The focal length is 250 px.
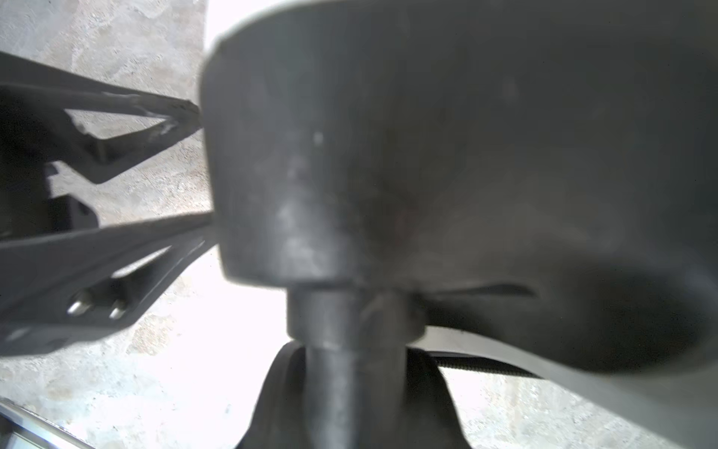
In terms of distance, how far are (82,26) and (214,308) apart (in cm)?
31.3

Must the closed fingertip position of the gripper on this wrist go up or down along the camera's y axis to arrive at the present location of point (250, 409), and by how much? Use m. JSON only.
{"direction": "down", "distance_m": 0.109}

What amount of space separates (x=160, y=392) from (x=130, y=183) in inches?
8.11

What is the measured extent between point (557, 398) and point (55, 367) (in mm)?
516

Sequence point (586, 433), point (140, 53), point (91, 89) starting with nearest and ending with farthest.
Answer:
point (91, 89) < point (586, 433) < point (140, 53)

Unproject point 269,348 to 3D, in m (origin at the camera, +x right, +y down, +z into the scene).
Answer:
(-0.078, 0.102, 0.257)

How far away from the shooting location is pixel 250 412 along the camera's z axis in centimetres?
25.6

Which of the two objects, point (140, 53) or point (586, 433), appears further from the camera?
point (140, 53)

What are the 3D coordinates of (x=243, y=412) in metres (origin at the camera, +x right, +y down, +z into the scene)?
(-0.104, 0.163, 0.257)

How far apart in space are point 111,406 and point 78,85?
29.4cm

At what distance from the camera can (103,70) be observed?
0.267m

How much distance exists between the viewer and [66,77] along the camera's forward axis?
12.4cm

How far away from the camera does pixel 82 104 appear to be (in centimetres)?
12.6

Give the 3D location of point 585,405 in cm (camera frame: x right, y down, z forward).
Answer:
(23.4, 14.8, 24.4)

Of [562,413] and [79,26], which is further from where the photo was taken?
[79,26]

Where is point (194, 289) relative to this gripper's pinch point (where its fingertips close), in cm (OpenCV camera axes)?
(-15.5, -0.5, 16.6)

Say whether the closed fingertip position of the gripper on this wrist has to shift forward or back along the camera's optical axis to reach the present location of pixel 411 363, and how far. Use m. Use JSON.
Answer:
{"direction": "back", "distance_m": 0.029}

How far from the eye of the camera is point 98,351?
0.264 m

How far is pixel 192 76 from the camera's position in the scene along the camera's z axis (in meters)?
0.263

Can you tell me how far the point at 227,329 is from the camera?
0.259m

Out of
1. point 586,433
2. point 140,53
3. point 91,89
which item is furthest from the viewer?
point 140,53

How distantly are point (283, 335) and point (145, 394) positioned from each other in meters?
0.157

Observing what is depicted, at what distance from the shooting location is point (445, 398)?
0.218ft

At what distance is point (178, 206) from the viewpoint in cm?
26.2

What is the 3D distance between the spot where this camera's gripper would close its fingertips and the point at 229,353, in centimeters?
21.0

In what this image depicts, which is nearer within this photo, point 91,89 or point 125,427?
point 91,89

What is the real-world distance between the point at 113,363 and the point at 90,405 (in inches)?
1.92
